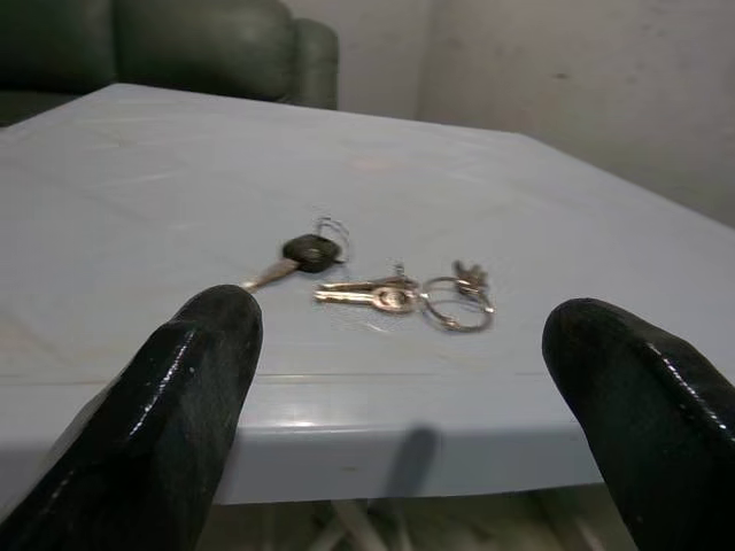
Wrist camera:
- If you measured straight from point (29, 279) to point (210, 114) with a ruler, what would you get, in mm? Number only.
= 532
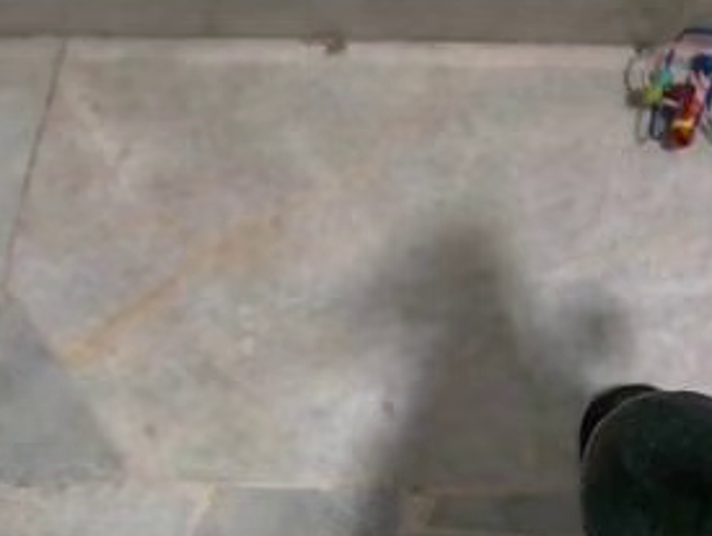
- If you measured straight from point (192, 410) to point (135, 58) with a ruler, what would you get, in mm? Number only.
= 233
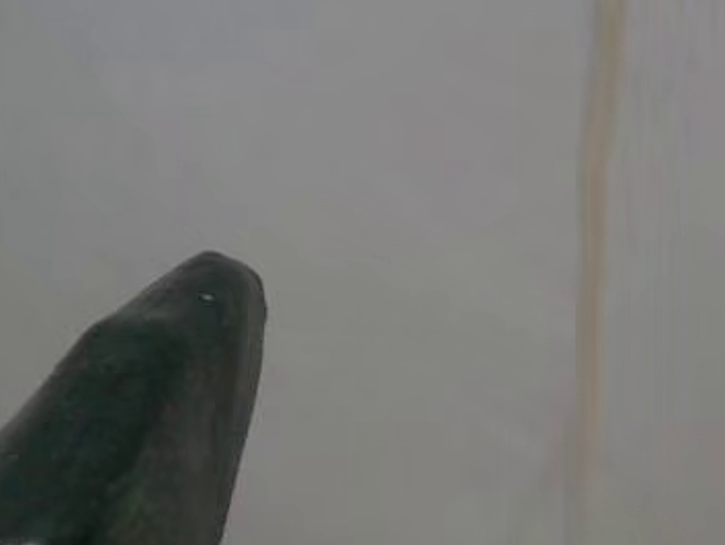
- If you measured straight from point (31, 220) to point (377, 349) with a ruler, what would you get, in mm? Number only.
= 172
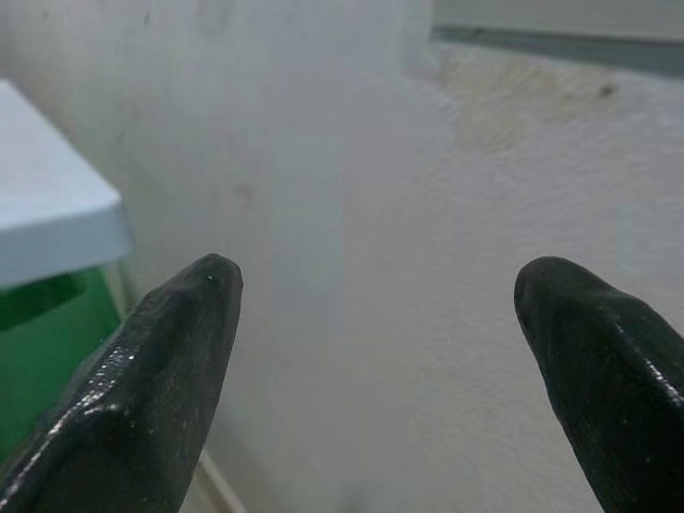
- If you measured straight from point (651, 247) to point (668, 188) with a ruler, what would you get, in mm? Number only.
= 28
